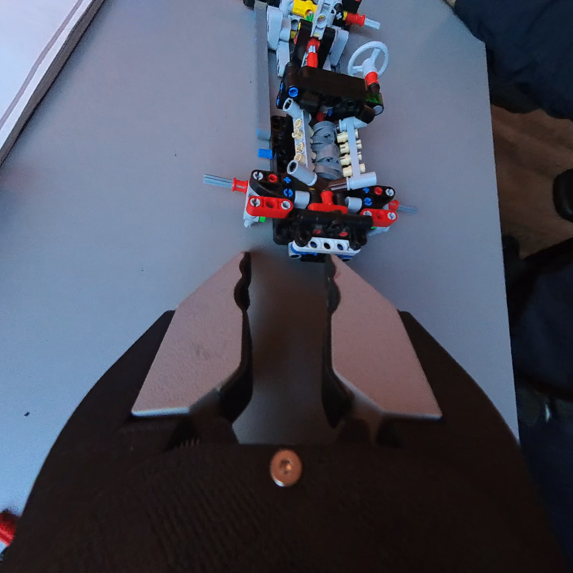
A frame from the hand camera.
What's the camera's distance to point (130, 18)? Give it in cm. A rough figure will do. Tell me briefly. Roughly 17 centimetres.
Is point (53, 238) at a shallower depth than point (507, 151)? Return a boolean. True
Out of point (561, 353) and point (56, 334), which one is the farther away? Tell me briefly. Point (561, 353).
How far does point (186, 235) lie from the point of view of this shot? Give it in cm. A rough figure will do. Tell me briefly. Around 15 centimetres.
Range to point (319, 71)? Give it in cm. A rough figure will do. Tell me briefly. That's 14 centimetres.
Give an estimate of the distance between point (319, 71) and point (186, 235). Give it in cm. A rough figure will do. Tell me briefly. ~12 centimetres
